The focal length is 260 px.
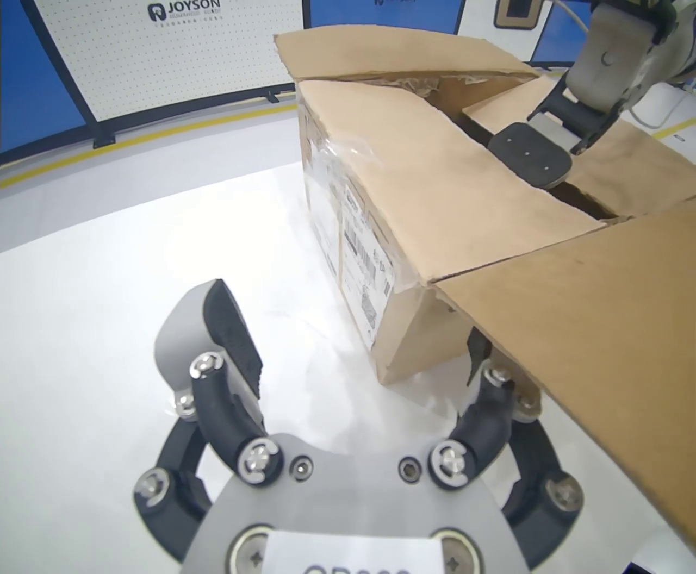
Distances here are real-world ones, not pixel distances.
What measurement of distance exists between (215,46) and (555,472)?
7.997 ft

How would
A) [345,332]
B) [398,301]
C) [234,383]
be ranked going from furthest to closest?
[345,332], [398,301], [234,383]

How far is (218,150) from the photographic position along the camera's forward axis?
1564 mm

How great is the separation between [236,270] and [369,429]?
22.0 centimetres

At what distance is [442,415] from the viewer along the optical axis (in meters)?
0.222

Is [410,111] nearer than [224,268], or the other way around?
[410,111]

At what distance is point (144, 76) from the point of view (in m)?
1.506

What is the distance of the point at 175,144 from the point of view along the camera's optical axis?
62.25 inches

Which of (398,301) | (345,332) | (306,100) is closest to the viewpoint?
(398,301)

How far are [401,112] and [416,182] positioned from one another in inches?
3.99

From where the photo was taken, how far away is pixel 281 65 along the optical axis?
188.2 centimetres

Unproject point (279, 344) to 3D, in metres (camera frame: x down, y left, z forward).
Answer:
(0.056, 0.072, 0.253)

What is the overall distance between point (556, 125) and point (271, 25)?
2353mm

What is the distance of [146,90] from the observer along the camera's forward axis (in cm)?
156.2

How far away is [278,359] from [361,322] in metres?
0.087

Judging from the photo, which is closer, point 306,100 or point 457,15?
point 306,100

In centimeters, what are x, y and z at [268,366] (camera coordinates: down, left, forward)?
(7.4, 7.9, 24.0)

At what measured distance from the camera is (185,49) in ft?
4.993

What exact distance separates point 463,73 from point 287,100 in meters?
2.320

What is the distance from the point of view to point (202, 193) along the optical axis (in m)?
0.367

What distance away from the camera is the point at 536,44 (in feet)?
9.236

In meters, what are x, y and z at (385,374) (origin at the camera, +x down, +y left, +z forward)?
(0.070, -0.026, 0.209)
